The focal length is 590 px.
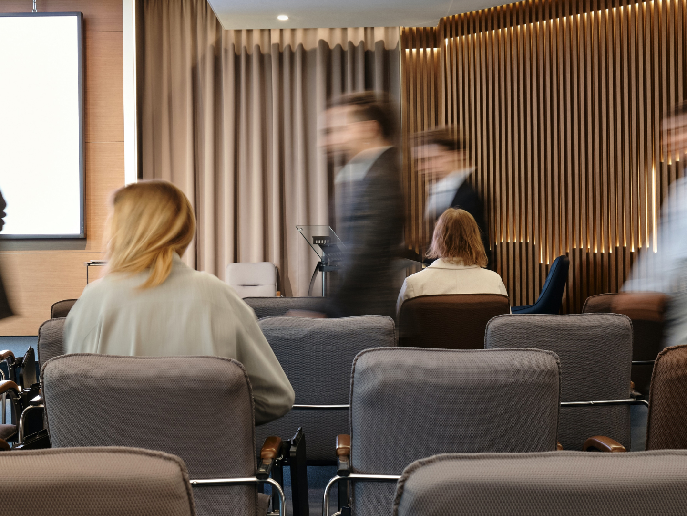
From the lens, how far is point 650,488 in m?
0.71

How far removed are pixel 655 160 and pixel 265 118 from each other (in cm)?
420

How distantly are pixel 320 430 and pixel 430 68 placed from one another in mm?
5614

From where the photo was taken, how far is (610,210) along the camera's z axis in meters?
6.09

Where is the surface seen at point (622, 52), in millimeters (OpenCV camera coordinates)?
(2776, -2043, 6006)

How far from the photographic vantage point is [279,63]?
7.03 m

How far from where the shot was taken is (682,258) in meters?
2.37

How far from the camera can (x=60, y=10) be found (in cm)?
664

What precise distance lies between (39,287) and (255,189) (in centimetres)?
269

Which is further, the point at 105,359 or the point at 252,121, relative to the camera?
the point at 252,121

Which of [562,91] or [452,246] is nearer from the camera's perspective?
[452,246]

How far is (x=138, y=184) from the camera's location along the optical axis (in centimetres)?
169

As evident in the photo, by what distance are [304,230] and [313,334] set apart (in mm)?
4946

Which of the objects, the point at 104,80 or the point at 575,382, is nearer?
the point at 575,382

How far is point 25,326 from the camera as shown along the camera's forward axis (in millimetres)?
6712

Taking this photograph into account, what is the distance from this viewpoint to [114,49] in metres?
6.64

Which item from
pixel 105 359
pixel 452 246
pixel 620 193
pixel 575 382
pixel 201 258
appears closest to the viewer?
pixel 105 359

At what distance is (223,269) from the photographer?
7.13 m

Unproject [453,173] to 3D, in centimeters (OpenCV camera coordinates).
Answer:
(68, -52, 368)

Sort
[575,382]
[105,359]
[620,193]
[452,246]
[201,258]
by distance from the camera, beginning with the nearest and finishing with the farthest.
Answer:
[105,359]
[575,382]
[452,246]
[620,193]
[201,258]

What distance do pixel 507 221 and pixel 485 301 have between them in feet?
14.3

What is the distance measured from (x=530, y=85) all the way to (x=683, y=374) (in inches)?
221

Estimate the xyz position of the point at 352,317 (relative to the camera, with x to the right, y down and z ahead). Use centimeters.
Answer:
(3, 21, 214)
